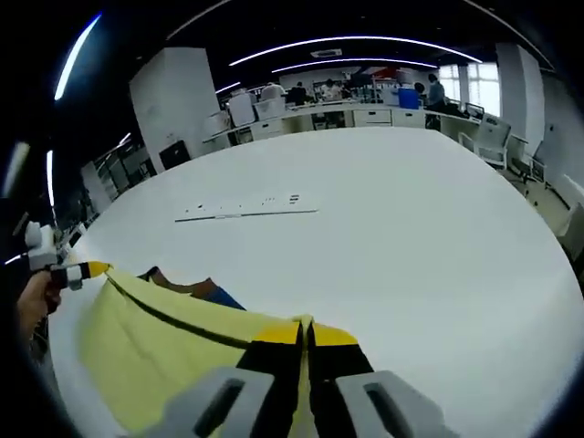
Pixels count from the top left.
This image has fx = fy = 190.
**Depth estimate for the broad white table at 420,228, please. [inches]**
7.6 in

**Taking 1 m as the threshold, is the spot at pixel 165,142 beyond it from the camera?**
Yes

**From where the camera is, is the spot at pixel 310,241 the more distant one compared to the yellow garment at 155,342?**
Yes

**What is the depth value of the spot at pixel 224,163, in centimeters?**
59.3 cm

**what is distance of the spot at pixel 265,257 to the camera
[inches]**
8.2 in

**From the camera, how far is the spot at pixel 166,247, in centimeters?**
26.7 cm

